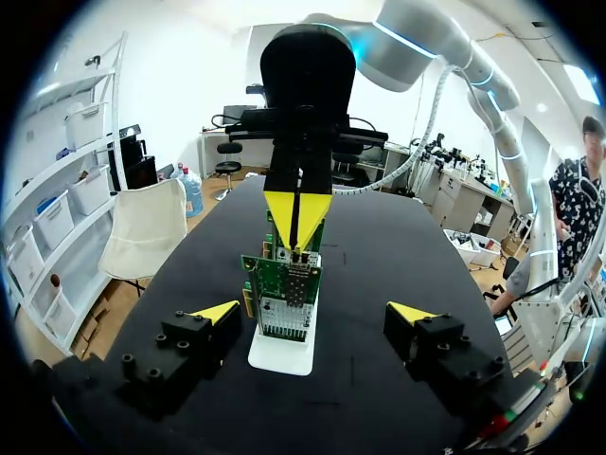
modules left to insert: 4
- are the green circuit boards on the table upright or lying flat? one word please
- upright
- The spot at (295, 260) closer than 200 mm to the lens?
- yes
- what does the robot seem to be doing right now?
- it seems to be handling or inserting a small part on a green circuit board with its gripper.
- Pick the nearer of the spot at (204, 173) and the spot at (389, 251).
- the spot at (389, 251)
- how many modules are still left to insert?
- there are 4 modules left to insert.
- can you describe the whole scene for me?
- a gripper with yellow tips is reaching over a dark table where green circuit boards stand on a white base. around it is a bright white room with shelves of bins on the left, a pale chair, and desks at the back. a white robot arm and a person in a dark patterned shirt are on the right.
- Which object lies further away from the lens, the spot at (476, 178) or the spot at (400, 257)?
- the spot at (476, 178)
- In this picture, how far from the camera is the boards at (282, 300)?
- around 169 mm
